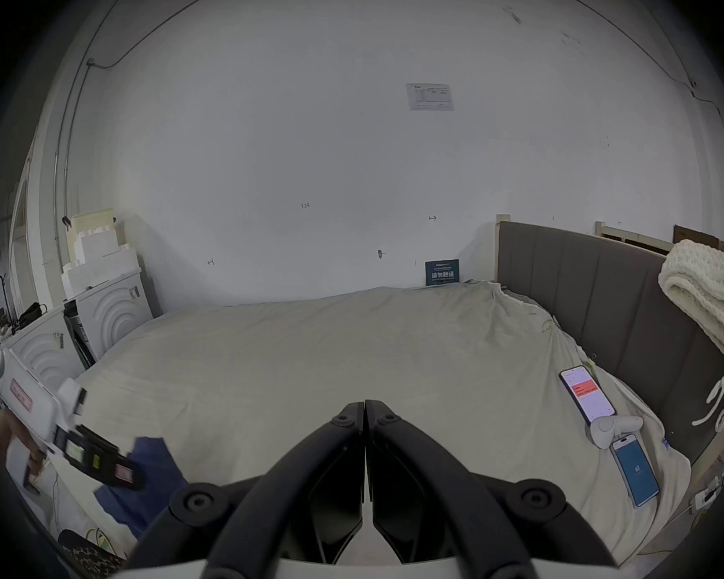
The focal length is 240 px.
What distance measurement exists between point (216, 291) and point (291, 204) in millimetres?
704

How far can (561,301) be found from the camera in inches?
21.87

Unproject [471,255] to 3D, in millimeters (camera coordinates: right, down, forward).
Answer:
(561, -180, 1135)

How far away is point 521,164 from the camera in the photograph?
959 millimetres

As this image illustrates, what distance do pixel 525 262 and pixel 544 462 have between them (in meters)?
0.734

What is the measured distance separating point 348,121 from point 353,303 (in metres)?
0.879

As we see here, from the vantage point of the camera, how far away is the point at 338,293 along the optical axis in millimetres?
1235

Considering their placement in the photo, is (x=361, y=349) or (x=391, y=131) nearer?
(x=361, y=349)

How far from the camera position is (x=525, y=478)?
0.751 ft

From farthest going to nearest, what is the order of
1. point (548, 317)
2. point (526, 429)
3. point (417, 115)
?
point (417, 115) > point (548, 317) > point (526, 429)

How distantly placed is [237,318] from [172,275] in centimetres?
77.7

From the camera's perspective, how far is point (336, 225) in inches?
44.62

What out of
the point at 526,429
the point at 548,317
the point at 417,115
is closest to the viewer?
the point at 526,429

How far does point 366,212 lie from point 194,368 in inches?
38.08

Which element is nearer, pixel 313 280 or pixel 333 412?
pixel 333 412

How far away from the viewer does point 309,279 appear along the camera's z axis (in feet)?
4.006

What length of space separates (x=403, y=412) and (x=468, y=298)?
24.19 inches

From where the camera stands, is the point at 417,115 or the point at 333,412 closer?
the point at 333,412

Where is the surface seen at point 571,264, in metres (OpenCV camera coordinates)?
(0.596, -0.079, 0.503)

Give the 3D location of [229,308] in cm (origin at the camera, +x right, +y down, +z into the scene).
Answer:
(-71.7, 9.9, 116.5)

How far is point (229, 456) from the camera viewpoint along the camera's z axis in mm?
337

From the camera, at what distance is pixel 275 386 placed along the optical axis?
21.15 inches

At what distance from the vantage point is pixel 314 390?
51.8cm
